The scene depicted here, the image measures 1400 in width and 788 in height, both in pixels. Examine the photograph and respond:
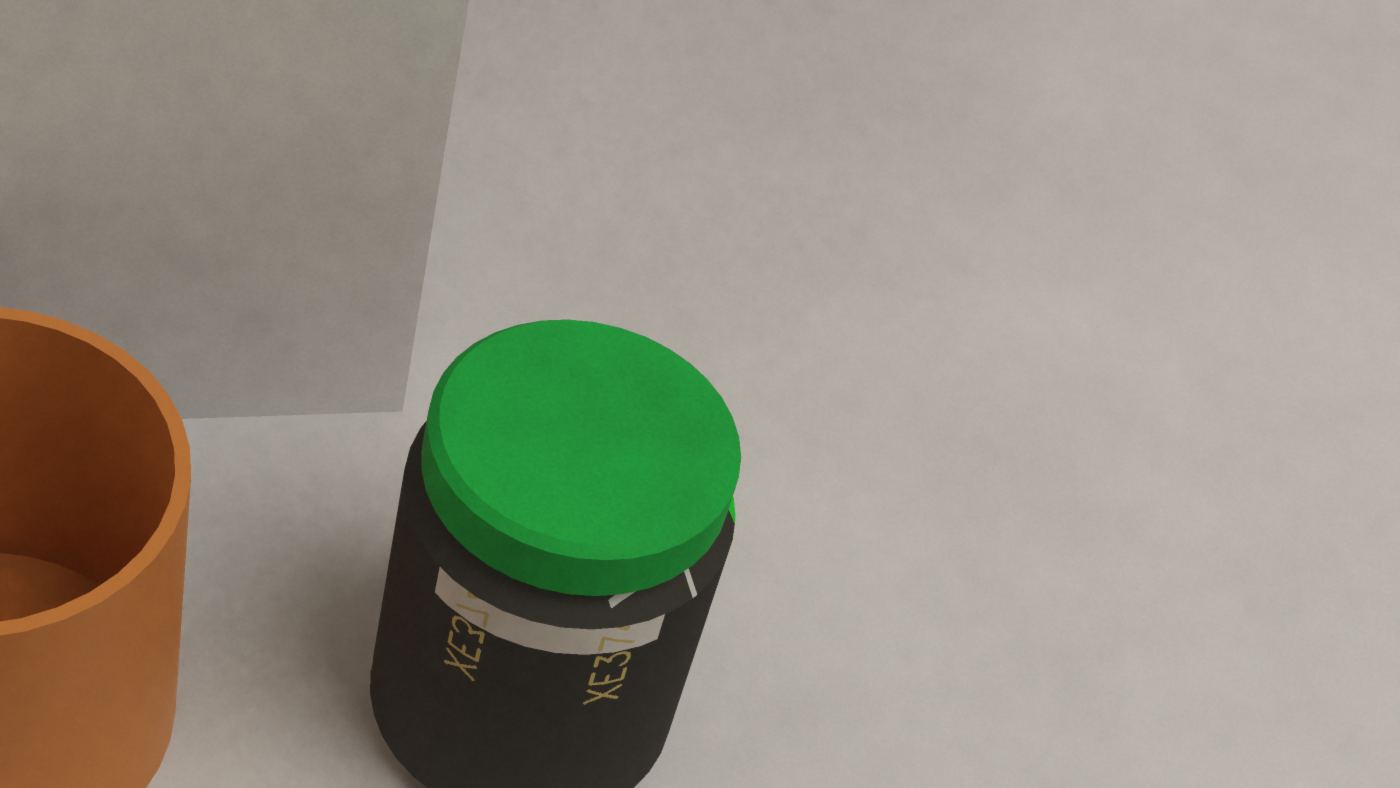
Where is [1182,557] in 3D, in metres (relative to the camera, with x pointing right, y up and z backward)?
(0.121, -0.041, -0.601)

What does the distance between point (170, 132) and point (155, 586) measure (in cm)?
10.5

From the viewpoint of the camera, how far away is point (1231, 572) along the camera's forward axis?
60.0 centimetres

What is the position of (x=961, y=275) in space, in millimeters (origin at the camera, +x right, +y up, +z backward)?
(72, 33, -655)

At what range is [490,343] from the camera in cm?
47.2

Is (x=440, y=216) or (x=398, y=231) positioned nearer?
(x=398, y=231)

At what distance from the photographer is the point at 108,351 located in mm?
471

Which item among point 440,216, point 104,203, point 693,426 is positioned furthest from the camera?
point 440,216

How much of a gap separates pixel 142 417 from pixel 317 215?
0.241ft

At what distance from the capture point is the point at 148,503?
1.604ft

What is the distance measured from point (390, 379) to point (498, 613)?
131 millimetres

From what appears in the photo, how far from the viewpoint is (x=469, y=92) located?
666mm

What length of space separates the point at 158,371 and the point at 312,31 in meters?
0.106

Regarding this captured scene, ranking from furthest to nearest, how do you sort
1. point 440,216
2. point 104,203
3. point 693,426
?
1. point 440,216
2. point 104,203
3. point 693,426

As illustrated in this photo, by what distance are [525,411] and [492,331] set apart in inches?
5.77

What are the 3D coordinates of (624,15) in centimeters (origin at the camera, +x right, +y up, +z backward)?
(-2.2, 11.1, -70.2)

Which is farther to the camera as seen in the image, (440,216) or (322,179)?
(440,216)

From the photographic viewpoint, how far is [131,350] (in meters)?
0.545

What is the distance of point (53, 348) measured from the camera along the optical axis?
1.563ft

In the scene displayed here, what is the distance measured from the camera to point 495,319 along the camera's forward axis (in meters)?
0.609

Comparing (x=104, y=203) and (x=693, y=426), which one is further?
(x=104, y=203)

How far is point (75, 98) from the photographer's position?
0.487 meters

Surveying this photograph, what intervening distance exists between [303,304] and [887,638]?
15.7 cm
